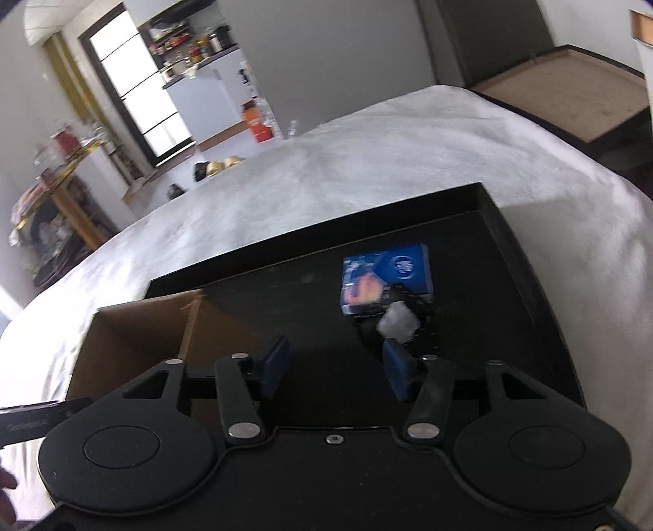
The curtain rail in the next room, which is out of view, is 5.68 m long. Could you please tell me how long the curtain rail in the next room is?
The curtain rail in the next room is 5.68 m long.
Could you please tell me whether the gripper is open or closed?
The gripper is open.
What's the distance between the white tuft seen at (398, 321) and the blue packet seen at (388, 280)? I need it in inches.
1.5 inches.
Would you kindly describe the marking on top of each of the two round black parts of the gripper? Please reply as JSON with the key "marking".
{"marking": "circle"}
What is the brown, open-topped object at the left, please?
A cardboard box
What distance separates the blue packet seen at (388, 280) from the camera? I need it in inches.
9.2 inches.
